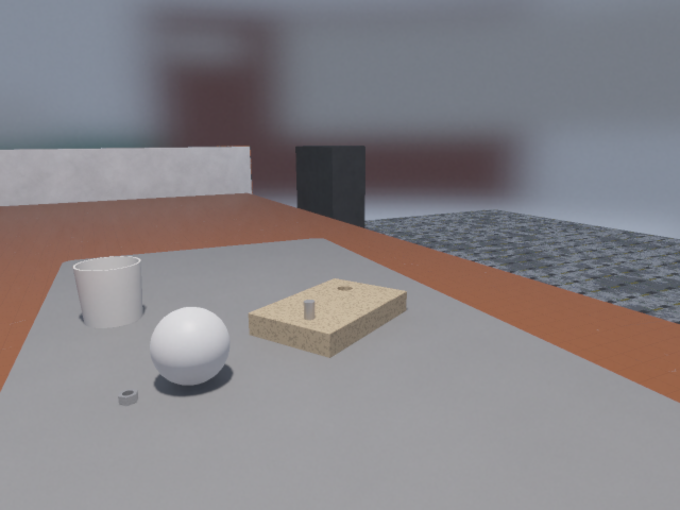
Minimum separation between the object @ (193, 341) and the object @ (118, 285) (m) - 0.104 m
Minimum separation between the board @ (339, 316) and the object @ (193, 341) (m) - 0.050 m
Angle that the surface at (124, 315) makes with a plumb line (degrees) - 4°
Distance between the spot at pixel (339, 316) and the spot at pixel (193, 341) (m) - 0.120 m
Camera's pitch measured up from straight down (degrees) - 77°
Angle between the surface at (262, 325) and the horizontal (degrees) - 90°
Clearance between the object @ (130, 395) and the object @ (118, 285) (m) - 0.126 m
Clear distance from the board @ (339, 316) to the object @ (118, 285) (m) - 0.104 m
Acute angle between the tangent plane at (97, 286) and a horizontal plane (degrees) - 87°
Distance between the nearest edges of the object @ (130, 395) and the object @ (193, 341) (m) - 0.015 m
